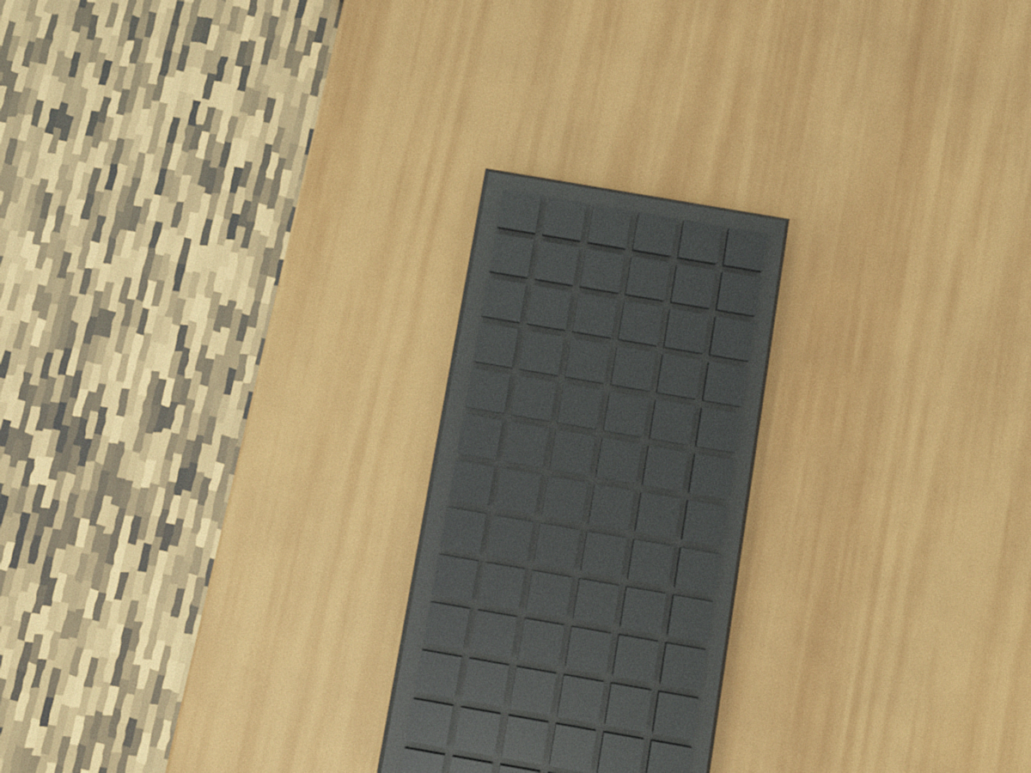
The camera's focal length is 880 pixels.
[INFO] depth to the keyboard located at (x=587, y=486): 356 millimeters
[INFO] depth to the spot at (x=478, y=680): 346 millimeters
[INFO] depth to the spot at (x=72, y=641): 1255 millimeters
[INFO] depth to the spot at (x=626, y=703): 345 millimeters
[INFO] depth to the spot at (x=552, y=378): 360 millimeters
[INFO] depth to the spot at (x=1026, y=569): 367 millimeters
